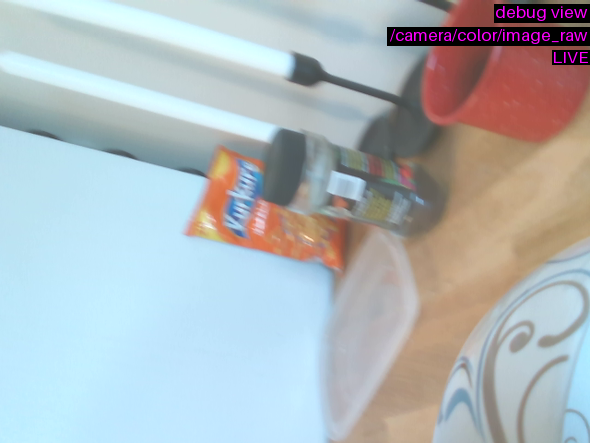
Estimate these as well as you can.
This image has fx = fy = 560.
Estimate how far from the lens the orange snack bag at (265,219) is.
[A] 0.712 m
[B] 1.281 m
A

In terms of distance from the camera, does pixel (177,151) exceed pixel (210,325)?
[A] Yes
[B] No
A

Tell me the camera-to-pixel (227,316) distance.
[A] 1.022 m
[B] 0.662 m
B

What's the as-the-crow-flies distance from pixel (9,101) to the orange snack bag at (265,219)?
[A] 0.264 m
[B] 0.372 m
B

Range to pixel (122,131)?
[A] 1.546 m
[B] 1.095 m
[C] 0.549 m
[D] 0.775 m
D

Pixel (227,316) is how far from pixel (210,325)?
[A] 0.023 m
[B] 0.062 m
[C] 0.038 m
A

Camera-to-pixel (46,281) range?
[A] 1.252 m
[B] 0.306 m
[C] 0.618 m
C

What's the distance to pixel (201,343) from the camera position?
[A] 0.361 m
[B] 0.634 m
B

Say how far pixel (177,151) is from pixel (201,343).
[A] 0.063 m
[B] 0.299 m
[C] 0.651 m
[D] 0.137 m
B

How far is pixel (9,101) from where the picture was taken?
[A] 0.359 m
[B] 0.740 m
B

